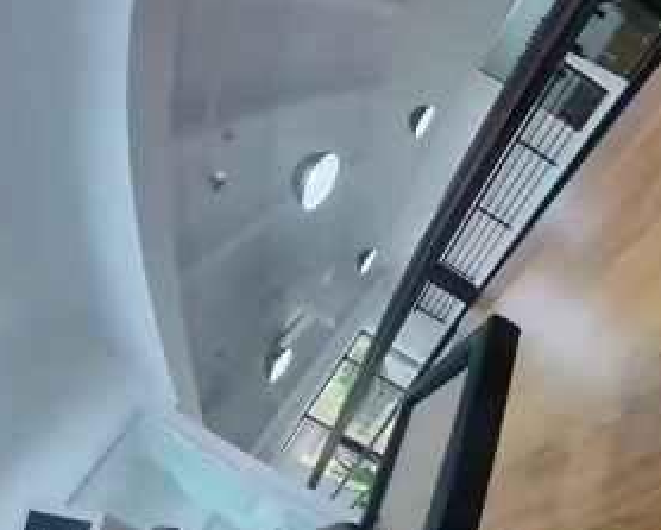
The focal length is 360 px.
Does point x=210, y=467 appear closer to the camera than point x=296, y=81 in this picture? Answer yes or no.
=> Yes
Taking 0.8 feet as the threshold, is point x=595, y=512 beyond it from the camera? Answer yes or no.
=> No
Tell me how far into the scene point x=193, y=108 sits, measured from the camera. (in feet) Just the number.
=> 10.3
Estimate how far from the lens point x=481, y=43 is. (in feet) Just the number.
=> 17.1
